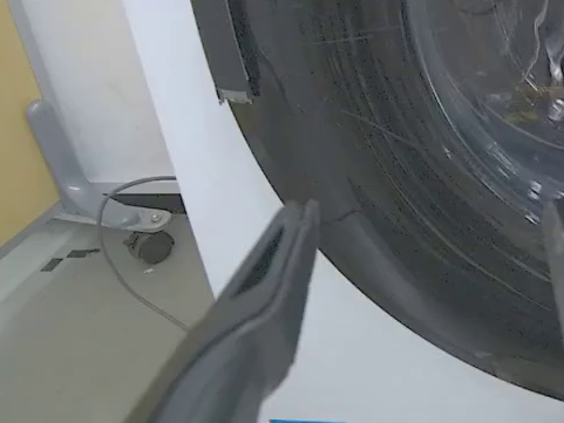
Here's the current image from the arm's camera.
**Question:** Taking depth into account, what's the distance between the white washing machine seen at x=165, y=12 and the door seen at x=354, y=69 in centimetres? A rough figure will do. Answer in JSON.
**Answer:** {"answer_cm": 10}

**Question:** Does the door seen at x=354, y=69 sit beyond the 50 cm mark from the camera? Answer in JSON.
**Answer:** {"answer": false}

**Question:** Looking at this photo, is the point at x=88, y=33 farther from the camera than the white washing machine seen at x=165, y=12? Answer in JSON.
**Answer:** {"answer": true}

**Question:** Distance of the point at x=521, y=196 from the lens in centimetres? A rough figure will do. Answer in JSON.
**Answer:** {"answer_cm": 33}

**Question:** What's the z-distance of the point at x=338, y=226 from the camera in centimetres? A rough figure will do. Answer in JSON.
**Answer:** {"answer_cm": 33}

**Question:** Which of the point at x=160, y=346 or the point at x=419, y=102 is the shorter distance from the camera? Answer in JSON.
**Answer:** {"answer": "point at x=419, y=102"}

